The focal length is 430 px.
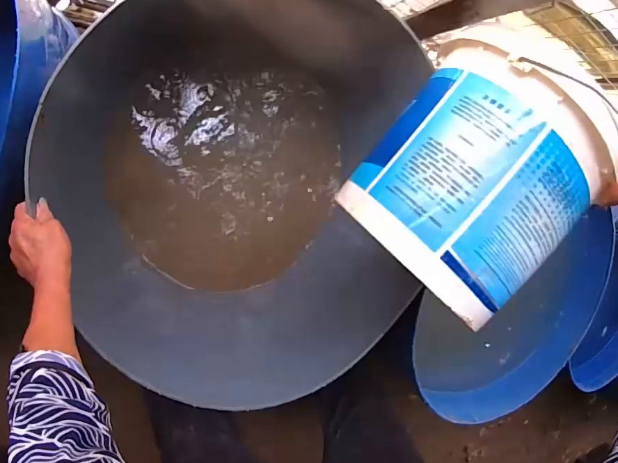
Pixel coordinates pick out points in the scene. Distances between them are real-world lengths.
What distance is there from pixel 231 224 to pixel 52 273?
1.701 ft

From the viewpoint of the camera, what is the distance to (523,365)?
88.8 centimetres

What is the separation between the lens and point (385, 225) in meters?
0.390

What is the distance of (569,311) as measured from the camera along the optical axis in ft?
3.062

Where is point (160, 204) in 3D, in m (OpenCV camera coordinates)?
(-0.312, -0.053, 0.860)

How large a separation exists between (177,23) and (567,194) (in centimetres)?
78.4

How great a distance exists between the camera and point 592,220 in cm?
92.4

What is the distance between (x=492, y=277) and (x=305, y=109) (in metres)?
0.628

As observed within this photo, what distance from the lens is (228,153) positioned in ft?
2.814

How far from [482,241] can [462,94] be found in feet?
0.472

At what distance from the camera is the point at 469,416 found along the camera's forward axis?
753mm

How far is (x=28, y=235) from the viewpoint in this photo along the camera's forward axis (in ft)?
1.298

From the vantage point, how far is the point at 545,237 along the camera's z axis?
1.246 ft

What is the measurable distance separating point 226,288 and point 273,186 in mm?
262

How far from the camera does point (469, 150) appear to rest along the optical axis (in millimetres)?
368

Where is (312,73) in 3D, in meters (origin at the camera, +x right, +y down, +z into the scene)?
(0.008, -0.341, 0.878)

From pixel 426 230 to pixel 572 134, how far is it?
0.579 feet

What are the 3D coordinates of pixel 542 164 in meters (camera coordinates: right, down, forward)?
(0.218, -0.058, 0.351)
